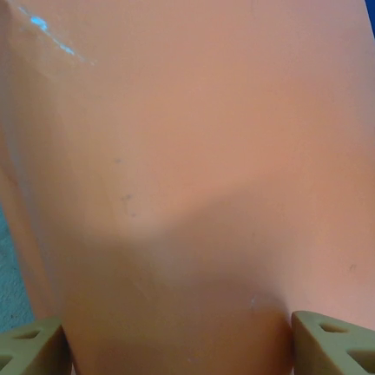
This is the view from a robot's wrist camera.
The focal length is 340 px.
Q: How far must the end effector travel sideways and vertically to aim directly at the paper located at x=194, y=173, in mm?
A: 4mm to the right / 45mm up.
